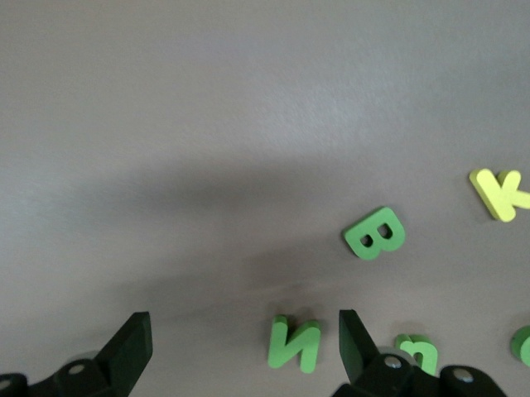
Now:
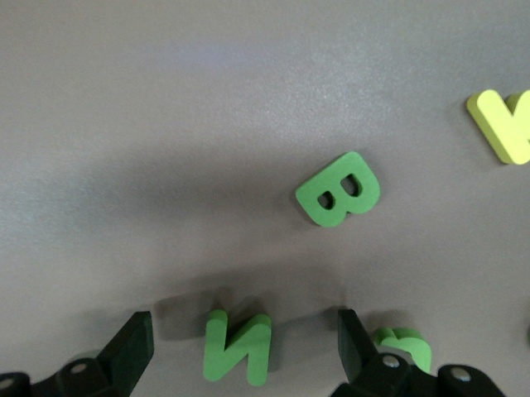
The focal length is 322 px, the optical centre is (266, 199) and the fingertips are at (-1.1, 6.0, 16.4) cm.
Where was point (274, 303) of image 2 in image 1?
[323, 313]
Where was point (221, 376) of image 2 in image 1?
[281, 365]
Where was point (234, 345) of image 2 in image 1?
[292, 342]
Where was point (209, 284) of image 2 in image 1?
[274, 296]
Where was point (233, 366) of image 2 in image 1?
[291, 358]
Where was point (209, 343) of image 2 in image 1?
[273, 340]
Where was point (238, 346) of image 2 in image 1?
[295, 342]
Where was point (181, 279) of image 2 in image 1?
[251, 290]
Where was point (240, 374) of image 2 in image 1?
[296, 364]
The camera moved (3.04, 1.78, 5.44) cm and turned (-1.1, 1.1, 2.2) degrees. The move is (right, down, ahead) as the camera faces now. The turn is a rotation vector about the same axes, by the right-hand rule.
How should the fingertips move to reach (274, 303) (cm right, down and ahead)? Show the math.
In image 1: (323, 313)
Lens distortion: small
With the camera's turn undone = (323, 313) rotated by (1.1, -1.1, -2.2) degrees = (320, 304)
Shift in x = 320 - 274 = 46 px
Pixels from centre = 320 - 266 = 54 px
Depth = (focal length × move right - pixels from centre × move ahead) / shift = (322 × 3.04 - 54 × 5.44) / 46 = (978.88 - 293.76) / 46 = 685.12 / 46 = 14.9 cm
Right of the camera = (x - centre x) × depth / focal length = (274 - 266) × 14.9 / 322 = 0.4 cm
Down from the camera = (y - centre y) × depth / focal length = (303 - 199) × 14.9 / 322 = 4.8 cm
Offset = (right, down, depth) - fingertips = (0.4, 4.8, 14.9) - (-1.1, 6.0, 16.4) = (1.5, -1.2, -1.5) cm
Is that point where the fingertips would close? maybe
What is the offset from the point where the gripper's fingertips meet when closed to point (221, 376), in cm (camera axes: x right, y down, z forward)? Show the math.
In image 1: (281, 365)
Lens distortion: small
With the camera's turn undone = (281, 365) rotated by (1.1, -1.1, -2.2) degrees = (281, 357)
Shift in x = 281 - 221 = 60 px
Pixels from centre = 281 - 266 = 15 px
Depth = (focal length × move right - pixels from centre × move ahead) / shift = (322 × 3.04 - 15 × 5.44) / 60 = (978.88 - 81.6) / 60 = 897.28 / 60 = 15.0 cm
Right of the camera = (x - centre x) × depth / focal length = (221 - 266) × 15.0 / 322 = -2.1 cm
Down from the camera = (y - centre y) × depth / focal length = (376 - 199) × 15.0 / 322 = 8.2 cm
Offset = (right, down, depth) - fingertips = (-2.1, 8.2, 15.0) - (-1.1, 6.0, 16.4) = (-1.0, 2.2, -1.4) cm
Is that point where the fingertips would close? no
